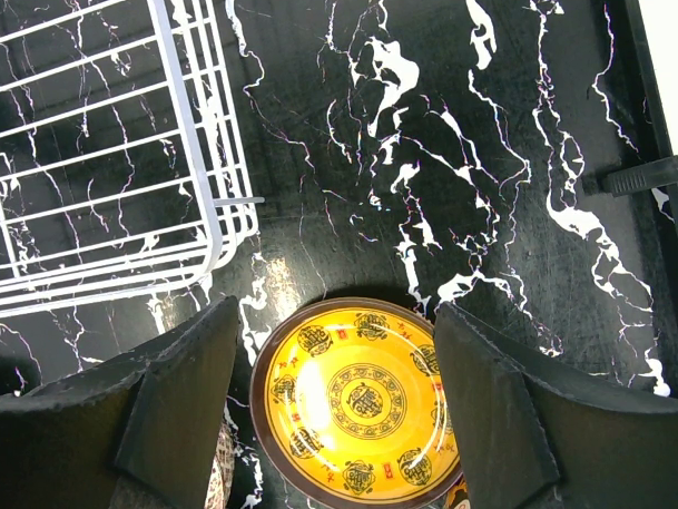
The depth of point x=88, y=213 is 12.8 inches.
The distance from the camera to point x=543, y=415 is 2.8 inches.
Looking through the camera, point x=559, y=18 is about 9.5 inches away.
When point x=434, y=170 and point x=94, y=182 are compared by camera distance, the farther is point x=94, y=182.
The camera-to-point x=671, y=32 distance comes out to 8.3 inches.
